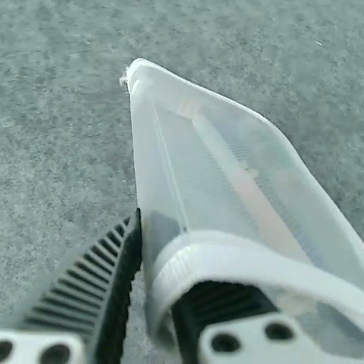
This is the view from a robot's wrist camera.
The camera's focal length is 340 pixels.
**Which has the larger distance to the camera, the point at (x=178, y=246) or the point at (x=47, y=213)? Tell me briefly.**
The point at (x=47, y=213) is deeper.

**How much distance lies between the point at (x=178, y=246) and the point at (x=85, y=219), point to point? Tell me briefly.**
Roughly 18.4 cm in a straight line.

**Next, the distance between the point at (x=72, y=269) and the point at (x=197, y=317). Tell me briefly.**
My estimate is 3.7 cm.

